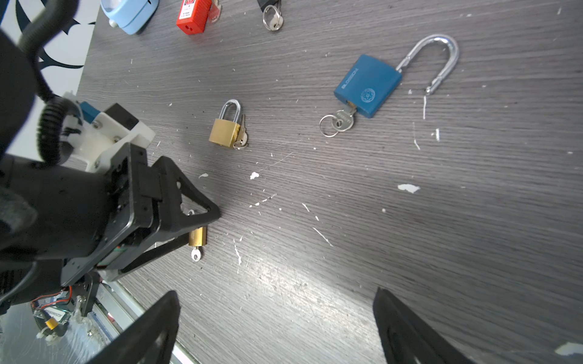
Say how the jaws should travel, in their own frame, to arrive at the larger brass padlock @ <225, 132>. Use inches. A rough figure will do. Say it as you would aloud. left by two inches / up by one inch / forward by seven inches
how much to move the arm left or right and up or down so it lines up with the blue padlock @ <367, 83>
Use inches. A rough figure will do. Say it as you would aloud. right by three inches / up by three inches
How far is the key @ <195, 255> displaced sideways from the gripper fingers? Use inches. A rough figure will do. Say it as you would aloud. left by four inches
What's the forward offset of the blue padlock @ <367, 83> from the fingertips along the tool axis? Use inches. A rough figure will do. Say it as you would aloud. four inches
How much does the wrist need to advance for the fingertips to be even with the key @ <195, 255>? Use inches. A rough figure will do. Say it as you would aloud. five inches
